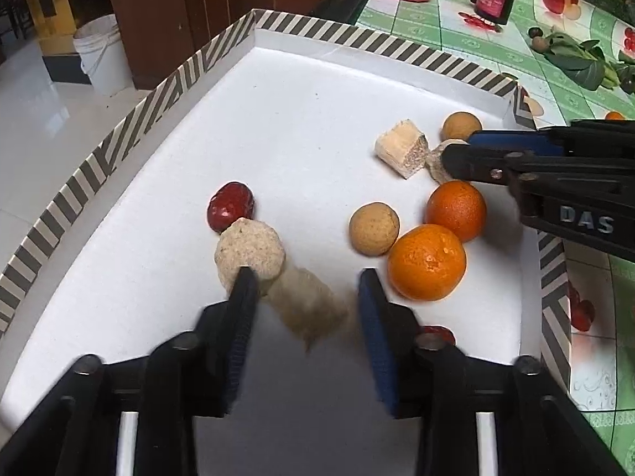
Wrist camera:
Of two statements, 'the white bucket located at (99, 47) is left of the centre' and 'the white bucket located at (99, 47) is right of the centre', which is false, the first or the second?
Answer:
the second
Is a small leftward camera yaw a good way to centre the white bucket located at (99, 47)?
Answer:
yes
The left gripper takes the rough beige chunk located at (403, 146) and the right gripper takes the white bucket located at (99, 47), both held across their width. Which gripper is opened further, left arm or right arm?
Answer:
right arm
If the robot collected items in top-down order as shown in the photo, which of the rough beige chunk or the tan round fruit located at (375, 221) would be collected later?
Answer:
the tan round fruit
